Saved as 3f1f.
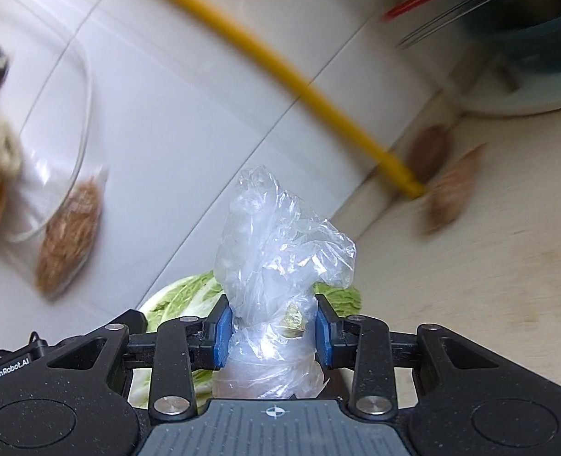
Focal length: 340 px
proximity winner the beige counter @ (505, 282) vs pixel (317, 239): pixel (317, 239)
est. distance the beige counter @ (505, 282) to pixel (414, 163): 7.0 in
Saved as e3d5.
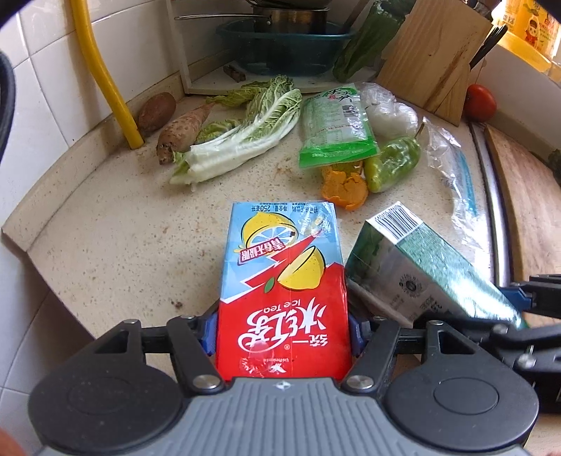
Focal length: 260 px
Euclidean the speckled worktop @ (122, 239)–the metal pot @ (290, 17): 14.3 in
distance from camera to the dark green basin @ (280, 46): 11.0 in
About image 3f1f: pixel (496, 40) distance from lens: 9.7 in
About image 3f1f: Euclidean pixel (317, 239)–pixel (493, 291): 7.9 in
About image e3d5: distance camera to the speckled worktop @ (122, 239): 7.6 in
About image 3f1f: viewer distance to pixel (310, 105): 13.7 in
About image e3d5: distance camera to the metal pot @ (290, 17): 10.8 in
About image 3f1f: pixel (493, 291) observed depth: 9.3 in
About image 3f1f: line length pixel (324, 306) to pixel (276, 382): 1.2 in
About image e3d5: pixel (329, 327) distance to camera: 4.5 in
